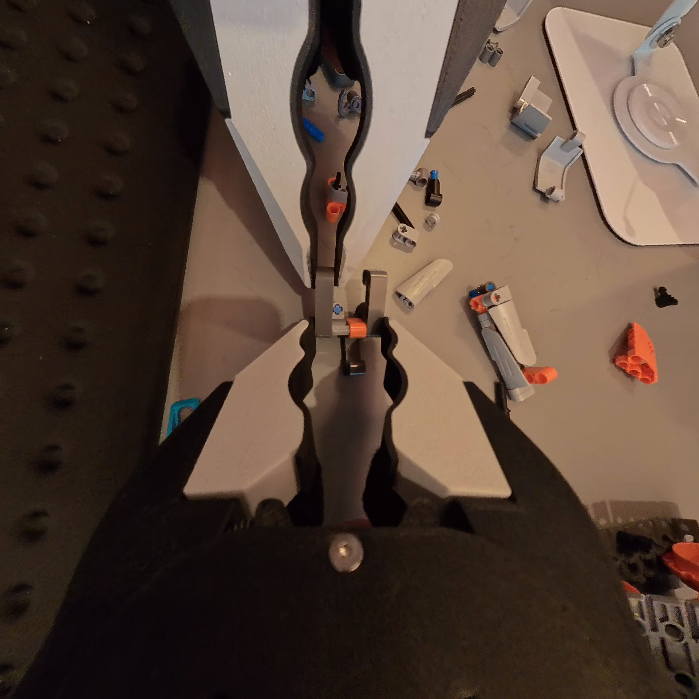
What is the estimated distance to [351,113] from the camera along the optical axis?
18.9 centimetres

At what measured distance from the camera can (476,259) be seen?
0.191 meters

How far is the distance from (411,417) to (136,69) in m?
0.200

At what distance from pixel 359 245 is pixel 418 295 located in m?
0.062

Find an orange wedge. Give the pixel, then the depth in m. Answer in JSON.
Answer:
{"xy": [635, 355], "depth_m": 0.190}

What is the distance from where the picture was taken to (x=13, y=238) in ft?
0.374

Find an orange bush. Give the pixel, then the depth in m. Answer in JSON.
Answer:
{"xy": [357, 327], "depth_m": 0.138}

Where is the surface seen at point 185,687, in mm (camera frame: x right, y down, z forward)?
(-21, 42, 37)

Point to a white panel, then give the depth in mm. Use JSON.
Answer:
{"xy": [423, 281], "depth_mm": 170}

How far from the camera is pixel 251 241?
15.8cm

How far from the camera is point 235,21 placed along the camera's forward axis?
76 millimetres

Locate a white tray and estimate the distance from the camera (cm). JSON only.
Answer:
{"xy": [624, 189], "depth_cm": 23.3}

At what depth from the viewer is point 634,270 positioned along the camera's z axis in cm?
22.3

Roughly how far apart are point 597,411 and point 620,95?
0.882 ft

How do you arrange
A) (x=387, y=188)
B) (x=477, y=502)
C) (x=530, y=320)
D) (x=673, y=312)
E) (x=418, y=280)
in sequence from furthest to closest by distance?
(x=673, y=312)
(x=530, y=320)
(x=418, y=280)
(x=387, y=188)
(x=477, y=502)

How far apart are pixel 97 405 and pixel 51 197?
0.287ft

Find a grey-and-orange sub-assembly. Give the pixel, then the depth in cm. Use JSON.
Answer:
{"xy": [506, 340], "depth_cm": 16.3}

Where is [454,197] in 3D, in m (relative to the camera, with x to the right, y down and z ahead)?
(0.070, -0.101, 0.196)

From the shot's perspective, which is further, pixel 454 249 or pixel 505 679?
pixel 454 249

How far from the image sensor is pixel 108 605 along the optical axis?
0.046 meters

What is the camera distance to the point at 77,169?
124 mm

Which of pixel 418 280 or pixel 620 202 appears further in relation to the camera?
pixel 620 202
